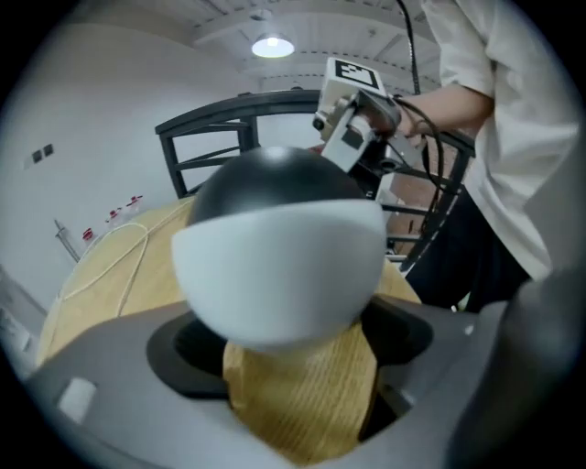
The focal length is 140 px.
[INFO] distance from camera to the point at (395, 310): 0.07 m
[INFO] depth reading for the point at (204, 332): 0.08 m
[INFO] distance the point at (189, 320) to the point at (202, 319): 0.01 m
